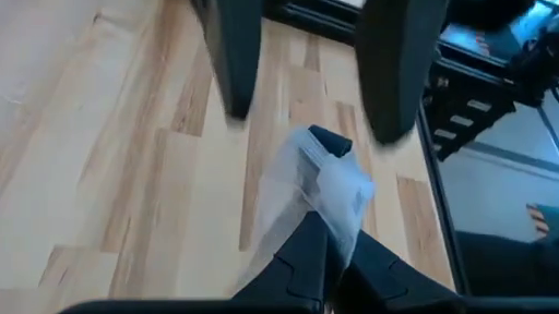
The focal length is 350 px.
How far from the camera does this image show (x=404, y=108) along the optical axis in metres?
0.096

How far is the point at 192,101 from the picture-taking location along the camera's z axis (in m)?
0.372

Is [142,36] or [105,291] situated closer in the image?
[105,291]

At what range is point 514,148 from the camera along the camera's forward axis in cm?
208.7

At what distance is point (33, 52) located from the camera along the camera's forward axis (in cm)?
34.1

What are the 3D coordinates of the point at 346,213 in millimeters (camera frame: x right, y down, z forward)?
(19, 16, 97)

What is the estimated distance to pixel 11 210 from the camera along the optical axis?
26.1 cm

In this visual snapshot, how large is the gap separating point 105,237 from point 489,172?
2051mm

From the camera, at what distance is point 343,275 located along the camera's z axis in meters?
0.078

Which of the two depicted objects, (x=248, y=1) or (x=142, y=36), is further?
(x=142, y=36)

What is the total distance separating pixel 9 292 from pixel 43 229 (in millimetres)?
46

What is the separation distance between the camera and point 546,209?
6.103 feet

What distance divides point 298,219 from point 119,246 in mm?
211

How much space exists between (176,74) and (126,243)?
19.0cm

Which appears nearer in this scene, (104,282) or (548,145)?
(104,282)

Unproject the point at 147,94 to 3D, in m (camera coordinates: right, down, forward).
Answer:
(-0.130, -0.062, 0.358)

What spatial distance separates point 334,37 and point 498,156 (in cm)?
189.9

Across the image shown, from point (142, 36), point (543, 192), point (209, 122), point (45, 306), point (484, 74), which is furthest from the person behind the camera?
point (543, 192)

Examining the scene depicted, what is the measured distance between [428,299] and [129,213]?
10.76 inches

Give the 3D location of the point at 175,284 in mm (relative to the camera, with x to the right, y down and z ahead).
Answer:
(-79, 97, 269)

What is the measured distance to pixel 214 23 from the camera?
0.291 feet

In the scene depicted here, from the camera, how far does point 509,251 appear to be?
656mm

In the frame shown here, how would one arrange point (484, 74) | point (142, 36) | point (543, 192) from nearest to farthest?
point (142, 36) → point (484, 74) → point (543, 192)
